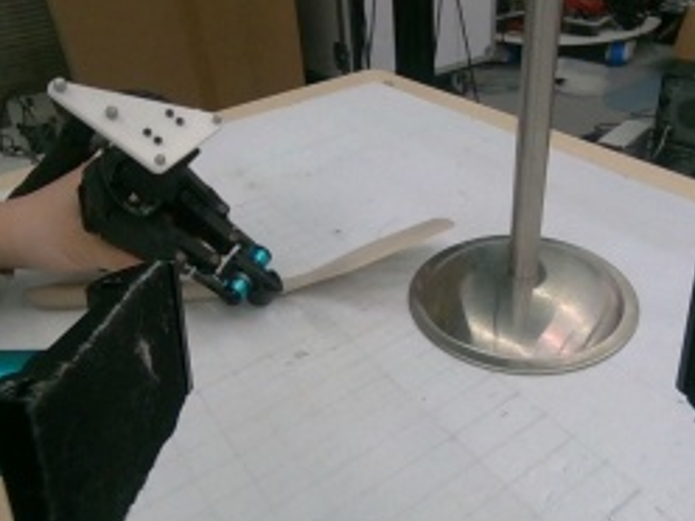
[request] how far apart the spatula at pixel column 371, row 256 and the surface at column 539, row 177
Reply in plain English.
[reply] That's roughly 13 centimeters.
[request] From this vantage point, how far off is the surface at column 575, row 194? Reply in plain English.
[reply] It's about 51 centimeters away.
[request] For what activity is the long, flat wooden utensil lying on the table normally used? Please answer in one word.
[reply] Cooking
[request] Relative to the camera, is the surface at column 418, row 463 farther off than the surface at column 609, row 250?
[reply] No
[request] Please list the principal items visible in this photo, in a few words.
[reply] Table, metal stand, wooden utensil, hand-worn device, cardboard box
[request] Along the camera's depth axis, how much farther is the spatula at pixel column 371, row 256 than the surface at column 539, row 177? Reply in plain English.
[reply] Just about 7 centimeters.
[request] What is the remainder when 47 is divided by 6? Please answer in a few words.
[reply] The remainder is five
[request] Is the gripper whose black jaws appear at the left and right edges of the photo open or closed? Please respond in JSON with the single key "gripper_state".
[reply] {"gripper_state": "open"}
